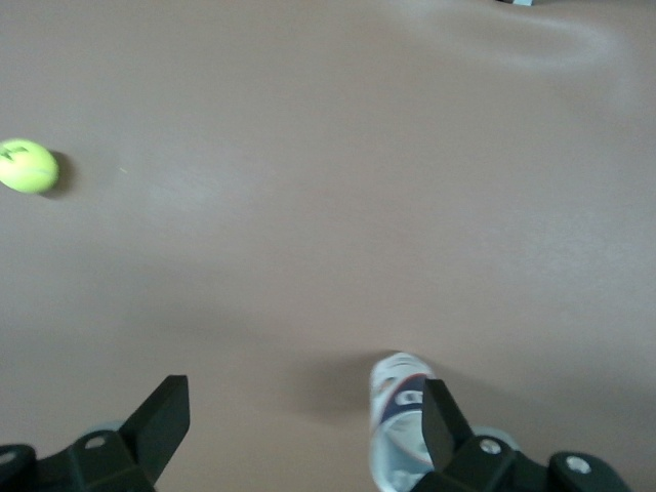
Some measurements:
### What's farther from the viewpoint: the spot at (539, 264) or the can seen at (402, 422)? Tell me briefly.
Farther: the spot at (539, 264)

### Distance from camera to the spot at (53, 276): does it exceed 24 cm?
Yep.

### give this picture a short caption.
a robot gripper hovers over a nearly bare surface with just a few things on it.

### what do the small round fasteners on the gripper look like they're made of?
they look like shiny metal.

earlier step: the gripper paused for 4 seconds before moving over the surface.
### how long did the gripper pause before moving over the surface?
it paused for 4 seconds.

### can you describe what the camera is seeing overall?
it's a view down at a mostly empty, plain greyish-beige surface. there's a yellow-green ball at the left edge and a whitish can-like item with a dark label patch near the bottom, partly behind a black gripper finger. a bit of something else just peeks in at the top edge.

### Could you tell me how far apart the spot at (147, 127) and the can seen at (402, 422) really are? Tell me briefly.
Estimated: 49.3 cm.

